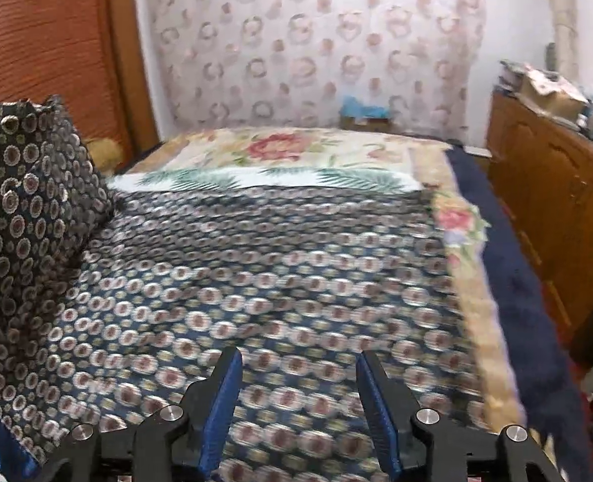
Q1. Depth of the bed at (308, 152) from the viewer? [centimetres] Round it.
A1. It's about 120 cm away.

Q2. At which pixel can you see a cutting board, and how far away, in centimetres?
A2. The camera can't see the cutting board from here.

